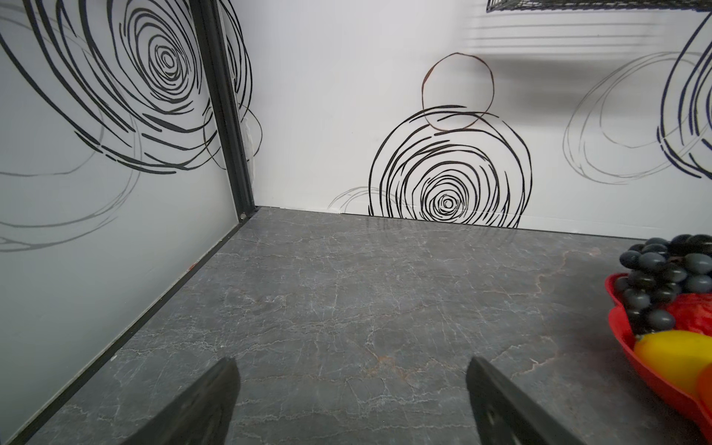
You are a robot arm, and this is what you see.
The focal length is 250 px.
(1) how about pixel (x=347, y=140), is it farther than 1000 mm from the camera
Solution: Nope.
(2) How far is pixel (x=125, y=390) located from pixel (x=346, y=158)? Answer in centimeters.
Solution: I get 43.6 cm.
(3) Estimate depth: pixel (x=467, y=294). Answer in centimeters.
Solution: Close to 32.4 cm.
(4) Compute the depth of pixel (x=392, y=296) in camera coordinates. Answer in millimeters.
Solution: Looks like 318 mm.
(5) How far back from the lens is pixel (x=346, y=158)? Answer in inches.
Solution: Estimated at 20.1 in.
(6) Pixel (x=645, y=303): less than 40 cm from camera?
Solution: Yep.
